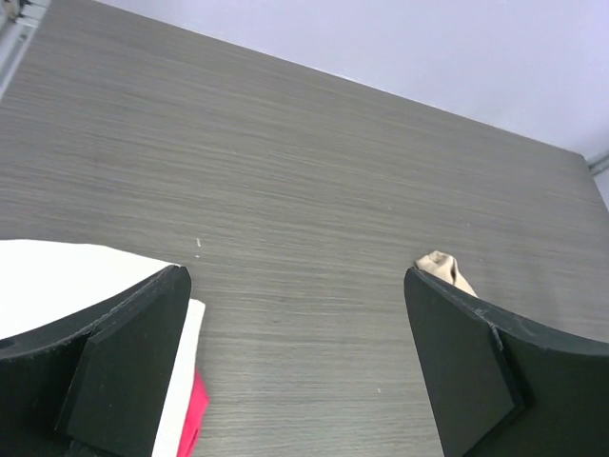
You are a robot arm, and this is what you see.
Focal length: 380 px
- How far should you strafe to line up with the pink-red cloth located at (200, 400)? [mm] Roughly is fine. Number only. Use signs: + is left.
= +92
- Give the lateral move that would center the gripper on the beige napkin located at (439, 264). [mm] Roughly is fine. Number only. Positive means left.
= -198
- How far is the beige napkin located at (439, 264) beyond where the jaws currently end, along the gripper axis? [mm] Roughly is fine. Number only.
= 224
